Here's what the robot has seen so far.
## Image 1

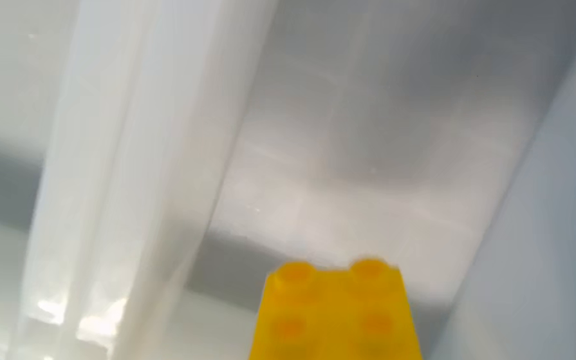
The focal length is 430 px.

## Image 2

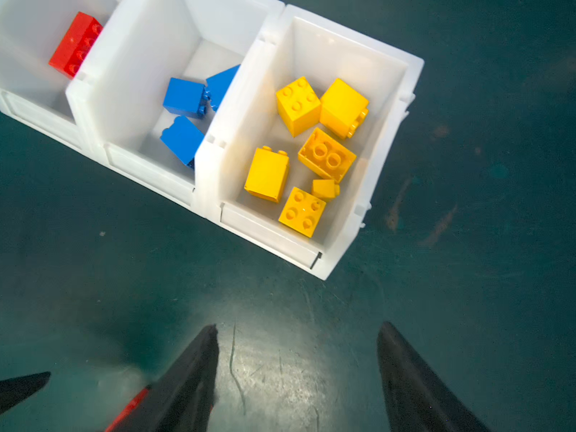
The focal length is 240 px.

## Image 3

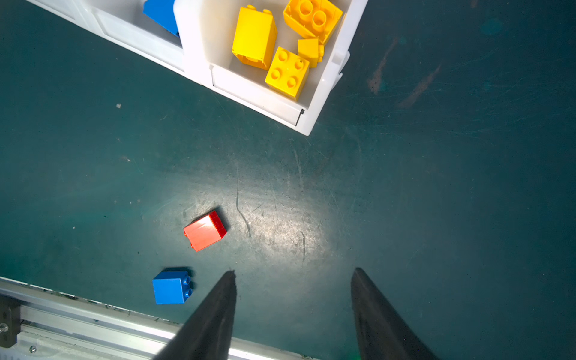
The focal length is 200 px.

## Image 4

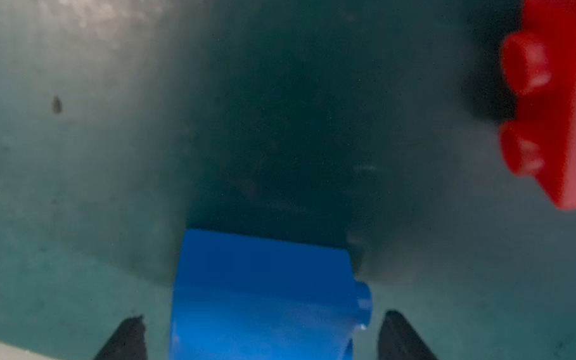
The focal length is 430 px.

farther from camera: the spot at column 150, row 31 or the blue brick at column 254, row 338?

the blue brick at column 254, row 338

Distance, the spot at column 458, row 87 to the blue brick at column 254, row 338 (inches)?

roughly 2.5 inches

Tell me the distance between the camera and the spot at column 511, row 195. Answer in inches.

roughly 4.0 inches

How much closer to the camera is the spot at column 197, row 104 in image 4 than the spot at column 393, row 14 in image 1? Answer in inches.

2.3 inches

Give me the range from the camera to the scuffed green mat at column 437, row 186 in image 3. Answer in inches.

roughly 9.1 inches

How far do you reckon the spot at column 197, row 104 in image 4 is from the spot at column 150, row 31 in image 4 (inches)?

roughly 0.6 inches

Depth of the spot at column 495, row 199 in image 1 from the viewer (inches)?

roughly 6.1 inches

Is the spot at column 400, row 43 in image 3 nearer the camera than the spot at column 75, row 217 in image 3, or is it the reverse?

the spot at column 400, row 43 in image 3

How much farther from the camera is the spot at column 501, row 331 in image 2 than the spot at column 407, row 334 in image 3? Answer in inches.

6.9 inches

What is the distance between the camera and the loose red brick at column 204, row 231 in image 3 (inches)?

roughly 9.6 inches

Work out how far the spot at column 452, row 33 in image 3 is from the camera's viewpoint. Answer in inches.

roughly 8.3 inches

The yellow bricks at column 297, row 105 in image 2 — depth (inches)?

roughly 9.0 inches

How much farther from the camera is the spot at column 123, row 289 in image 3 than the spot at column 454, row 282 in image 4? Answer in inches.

6.3 inches

